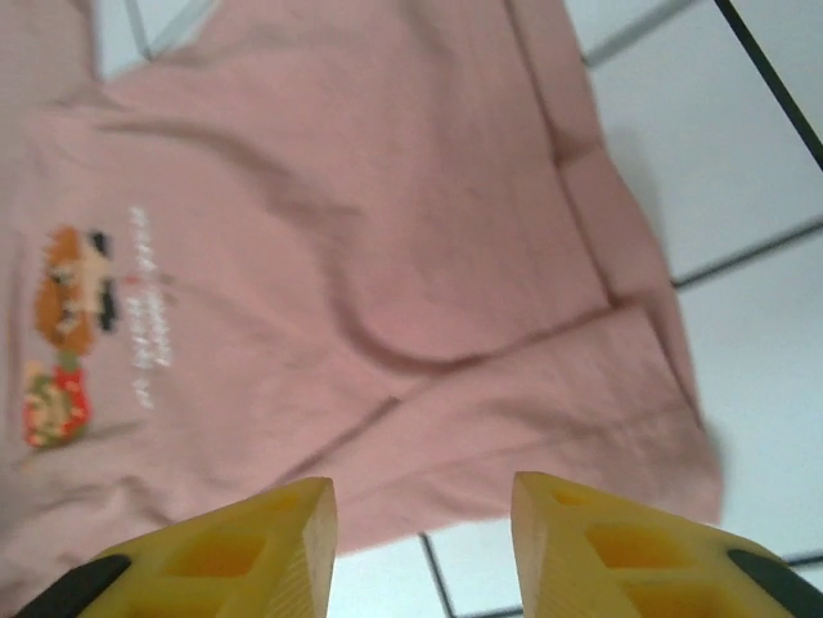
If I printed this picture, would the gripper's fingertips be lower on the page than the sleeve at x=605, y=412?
Yes.
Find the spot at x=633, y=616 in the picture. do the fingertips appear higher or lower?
Higher.
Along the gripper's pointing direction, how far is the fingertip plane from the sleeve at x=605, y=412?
About 0.092 metres.
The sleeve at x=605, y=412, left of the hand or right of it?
Right.
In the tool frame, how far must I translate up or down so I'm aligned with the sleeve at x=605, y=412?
0.050 metres down.
